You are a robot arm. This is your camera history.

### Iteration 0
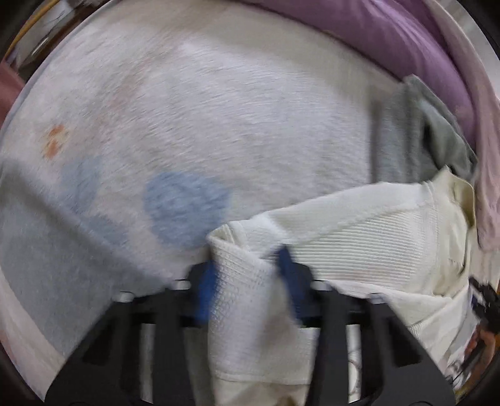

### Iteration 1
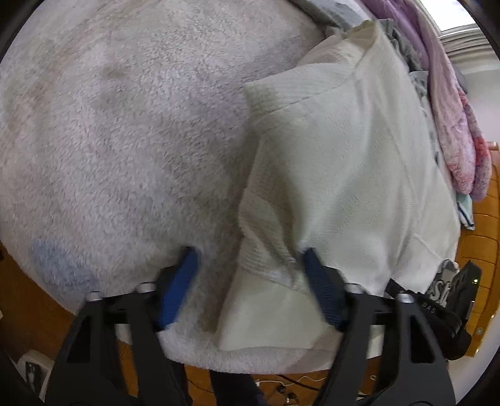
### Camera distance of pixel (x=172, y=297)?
Somewhere near 7.0 cm.

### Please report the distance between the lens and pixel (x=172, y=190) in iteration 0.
I'd estimate 10.1 cm.

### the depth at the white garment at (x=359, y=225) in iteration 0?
Maybe 10.8 cm.

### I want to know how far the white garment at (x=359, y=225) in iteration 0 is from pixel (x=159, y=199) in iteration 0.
They're about 12.2 cm apart.

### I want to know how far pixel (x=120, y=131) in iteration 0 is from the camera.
10.1 cm or so.

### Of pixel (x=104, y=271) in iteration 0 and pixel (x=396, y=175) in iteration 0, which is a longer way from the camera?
The farther one is pixel (x=396, y=175) in iteration 0.

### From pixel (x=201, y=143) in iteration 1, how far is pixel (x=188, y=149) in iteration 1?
Somewhere around 0.9 cm.

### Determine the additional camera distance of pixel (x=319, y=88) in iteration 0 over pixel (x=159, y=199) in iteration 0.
Pixel (x=319, y=88) in iteration 0 is farther by 2.1 cm.

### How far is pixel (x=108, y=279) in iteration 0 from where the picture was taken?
Depth: 8.8 cm.

